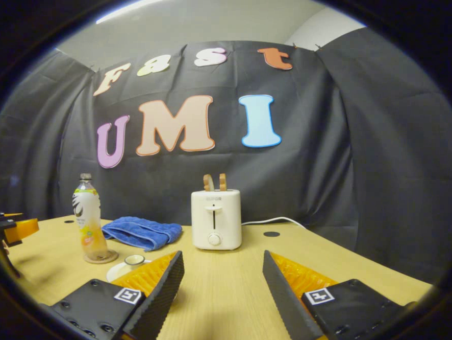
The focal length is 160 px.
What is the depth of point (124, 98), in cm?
77.3
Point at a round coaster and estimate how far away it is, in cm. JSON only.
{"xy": [113, 254], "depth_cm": 32.7}
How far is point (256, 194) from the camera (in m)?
0.749
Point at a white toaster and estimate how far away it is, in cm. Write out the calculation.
Pixel: (215, 203)
Endpoints: (191, 220), (240, 219)
Size in pixels = √((240 − 191)² + (220 − 219)²) = 49 px
Real size ≈ 13.7 cm
Distance from the camera = focal length × real size / size in pixels = 160 × 13.7 / 49 = 44.7 cm
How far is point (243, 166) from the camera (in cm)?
77.4
